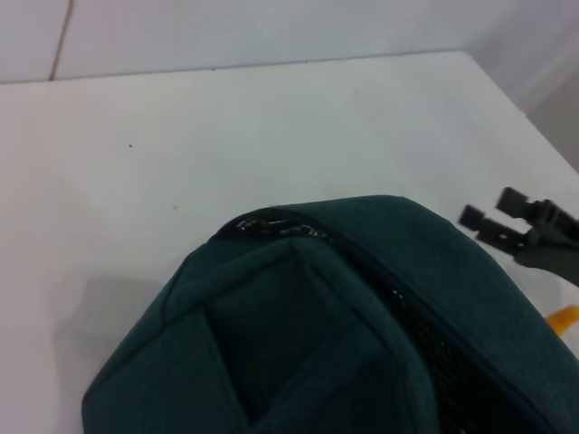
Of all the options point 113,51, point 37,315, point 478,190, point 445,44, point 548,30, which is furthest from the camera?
point 548,30

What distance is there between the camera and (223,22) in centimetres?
45.6

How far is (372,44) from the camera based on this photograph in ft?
2.11

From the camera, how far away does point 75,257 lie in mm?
333

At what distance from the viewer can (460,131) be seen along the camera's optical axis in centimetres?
68.3

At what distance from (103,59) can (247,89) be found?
5.59 inches

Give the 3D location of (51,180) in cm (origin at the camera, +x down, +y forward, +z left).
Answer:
(-2.5, 35.5, 14.9)

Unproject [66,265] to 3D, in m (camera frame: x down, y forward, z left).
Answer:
(0.027, 0.327, 0.128)

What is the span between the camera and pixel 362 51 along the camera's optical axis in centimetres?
64.5

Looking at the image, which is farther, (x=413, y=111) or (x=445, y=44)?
(x=445, y=44)

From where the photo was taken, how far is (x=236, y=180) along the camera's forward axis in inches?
17.28

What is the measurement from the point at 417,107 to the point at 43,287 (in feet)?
1.61

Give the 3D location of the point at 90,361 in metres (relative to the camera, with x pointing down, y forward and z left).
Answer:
(0.077, 0.302, 0.105)

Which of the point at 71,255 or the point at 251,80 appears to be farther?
the point at 251,80

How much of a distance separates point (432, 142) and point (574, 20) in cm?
60.0

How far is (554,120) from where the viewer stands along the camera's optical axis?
150.3 centimetres

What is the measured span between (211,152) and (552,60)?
100.7cm

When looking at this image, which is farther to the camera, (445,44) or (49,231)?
(445,44)

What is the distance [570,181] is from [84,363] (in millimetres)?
689

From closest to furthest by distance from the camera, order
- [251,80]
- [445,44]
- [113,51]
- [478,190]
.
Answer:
1. [113,51]
2. [251,80]
3. [478,190]
4. [445,44]

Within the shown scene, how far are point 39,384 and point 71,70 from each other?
0.23 m

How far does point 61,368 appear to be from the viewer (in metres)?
0.29

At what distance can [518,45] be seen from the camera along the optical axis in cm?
96.4
